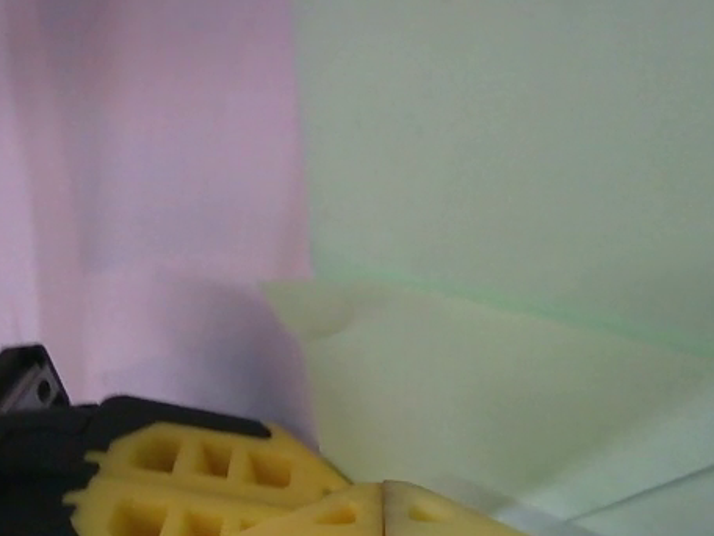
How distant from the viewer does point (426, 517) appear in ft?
0.260

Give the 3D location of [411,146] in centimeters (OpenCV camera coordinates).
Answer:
(1.0, -2.1, 10.9)

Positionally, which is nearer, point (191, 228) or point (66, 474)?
point (66, 474)

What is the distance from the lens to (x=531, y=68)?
8.8 centimetres

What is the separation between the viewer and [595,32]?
0.080 meters

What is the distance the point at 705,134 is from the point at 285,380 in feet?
0.373

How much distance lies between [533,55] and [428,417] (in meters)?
0.068

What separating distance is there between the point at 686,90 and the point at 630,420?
0.045 m

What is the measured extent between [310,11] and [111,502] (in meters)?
0.103

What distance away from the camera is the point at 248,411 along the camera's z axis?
0.586ft

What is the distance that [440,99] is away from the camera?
0.102 metres

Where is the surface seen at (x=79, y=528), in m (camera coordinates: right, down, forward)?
(-0.051, 0.048, 0.112)

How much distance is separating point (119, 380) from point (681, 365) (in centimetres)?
24.3

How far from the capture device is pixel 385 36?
0.109 m

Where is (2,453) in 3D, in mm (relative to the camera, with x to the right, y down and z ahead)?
(-72, 38, 125)

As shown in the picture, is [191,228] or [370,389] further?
[191,228]

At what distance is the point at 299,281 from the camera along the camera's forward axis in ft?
0.472

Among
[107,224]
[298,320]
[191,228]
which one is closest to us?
[298,320]

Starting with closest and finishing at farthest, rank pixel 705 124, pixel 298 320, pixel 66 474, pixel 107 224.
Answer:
pixel 705 124, pixel 66 474, pixel 298 320, pixel 107 224

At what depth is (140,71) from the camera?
0.627ft

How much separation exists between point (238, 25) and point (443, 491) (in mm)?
112

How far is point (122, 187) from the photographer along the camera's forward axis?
22.1 cm

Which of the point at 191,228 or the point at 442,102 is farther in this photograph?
the point at 191,228
